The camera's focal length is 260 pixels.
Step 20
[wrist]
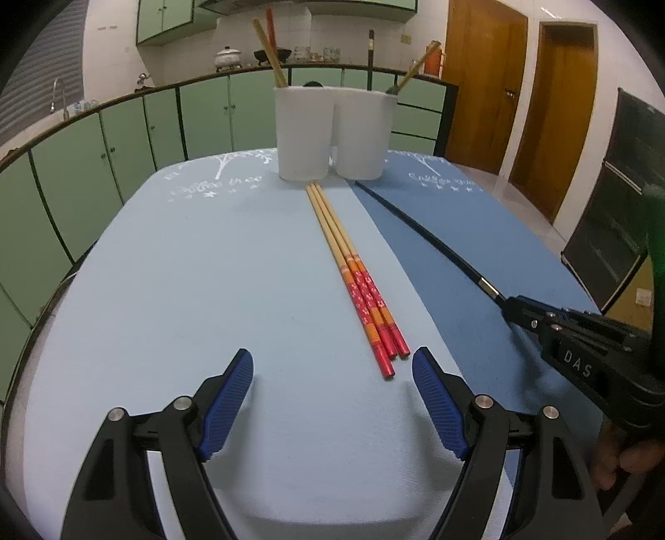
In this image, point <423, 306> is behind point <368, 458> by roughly 70 mm.
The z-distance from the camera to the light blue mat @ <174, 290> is 167 mm.
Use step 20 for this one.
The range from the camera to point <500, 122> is 1777 mm.
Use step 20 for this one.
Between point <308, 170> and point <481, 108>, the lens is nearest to point <308, 170>.
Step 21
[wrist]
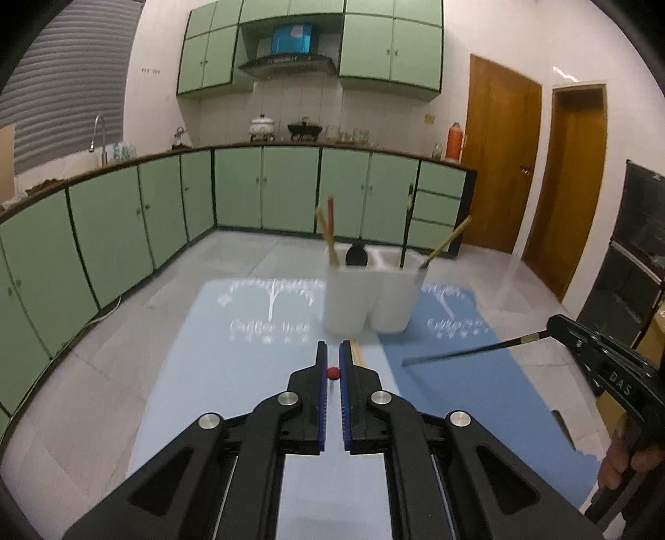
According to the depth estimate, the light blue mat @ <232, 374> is 310 mm from the camera.
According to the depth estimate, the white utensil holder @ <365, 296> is 368 mm from the camera.
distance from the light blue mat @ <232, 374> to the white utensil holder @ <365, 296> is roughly 218 mm
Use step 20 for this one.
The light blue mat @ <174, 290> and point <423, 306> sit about 184 mm from each other.
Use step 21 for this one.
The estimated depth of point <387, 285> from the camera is 363 mm.
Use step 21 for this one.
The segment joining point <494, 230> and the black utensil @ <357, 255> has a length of 2607 mm.
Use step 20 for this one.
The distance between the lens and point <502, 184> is 2001 mm.
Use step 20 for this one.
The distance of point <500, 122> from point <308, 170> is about 2720 mm.
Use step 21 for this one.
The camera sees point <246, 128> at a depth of 2124 mm.
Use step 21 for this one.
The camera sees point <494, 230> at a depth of 2298 mm.
